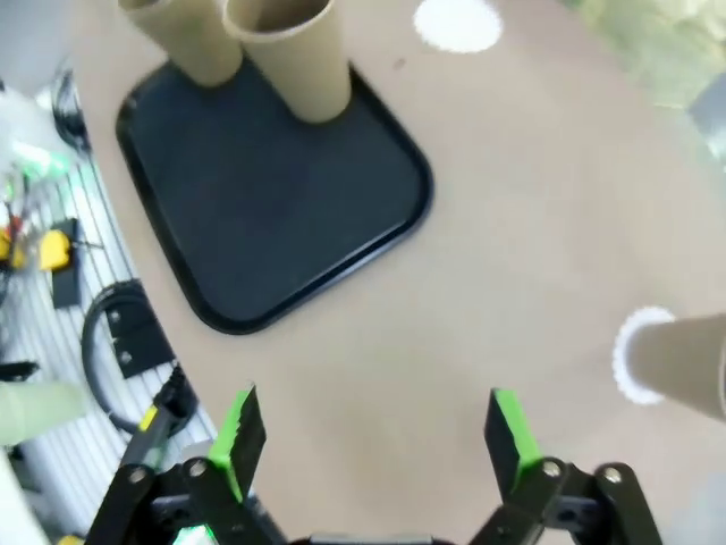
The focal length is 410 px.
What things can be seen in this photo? There are paper-like tan cups, a black tray, white round coasters, a gripper with green-lined fingers, and some cables.
how far is the tray near (x=272, y=194) from the cup near (x=680, y=365) in real life
In cm, please. Digits only. 38.8
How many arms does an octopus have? Eight arms
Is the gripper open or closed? Open
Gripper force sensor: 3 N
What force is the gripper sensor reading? The gripper force sensor reads 3 N.
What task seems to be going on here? Moving cups between a tray and coasters
